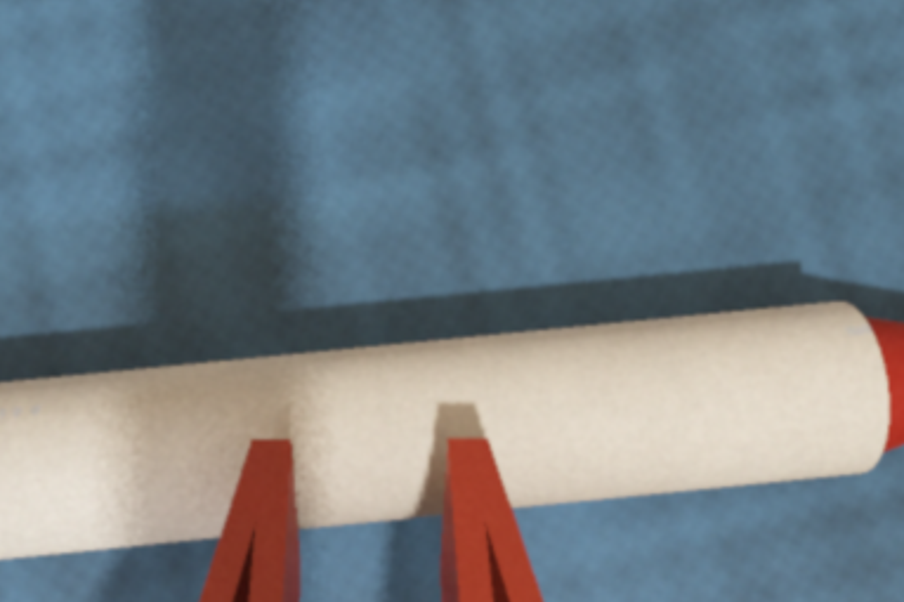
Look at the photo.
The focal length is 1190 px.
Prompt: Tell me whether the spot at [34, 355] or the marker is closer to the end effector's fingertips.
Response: marker

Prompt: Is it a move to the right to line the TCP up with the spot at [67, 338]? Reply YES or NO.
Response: NO

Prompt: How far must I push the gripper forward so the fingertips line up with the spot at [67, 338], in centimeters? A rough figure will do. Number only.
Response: 2

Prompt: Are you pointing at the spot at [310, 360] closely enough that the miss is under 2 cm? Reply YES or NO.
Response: YES

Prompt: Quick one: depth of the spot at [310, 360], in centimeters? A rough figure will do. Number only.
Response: 11

